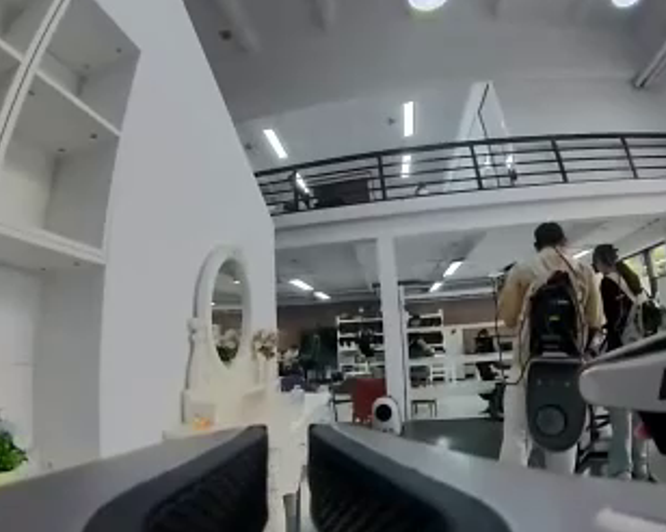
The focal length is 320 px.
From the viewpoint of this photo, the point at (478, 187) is 4.5 metres away.
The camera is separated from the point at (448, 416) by 4.2 metres.
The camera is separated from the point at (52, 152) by 0.6 metres.
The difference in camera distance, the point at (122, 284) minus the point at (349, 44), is -3.8 metres.
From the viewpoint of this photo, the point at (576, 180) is 4.2 metres away.
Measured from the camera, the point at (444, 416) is 4.2 metres away.
